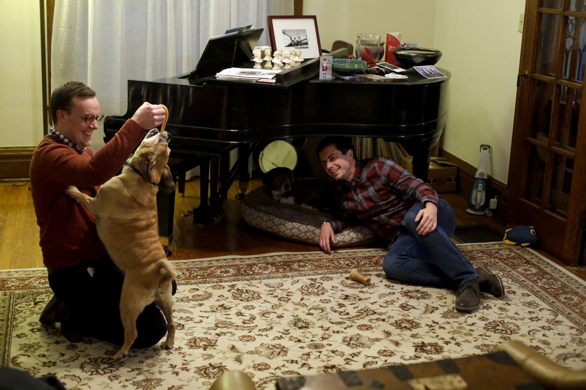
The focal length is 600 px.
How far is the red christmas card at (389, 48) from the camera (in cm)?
394.9
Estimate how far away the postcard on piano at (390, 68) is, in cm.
356.8
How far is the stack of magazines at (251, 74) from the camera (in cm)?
298.0
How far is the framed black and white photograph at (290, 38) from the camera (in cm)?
374.8
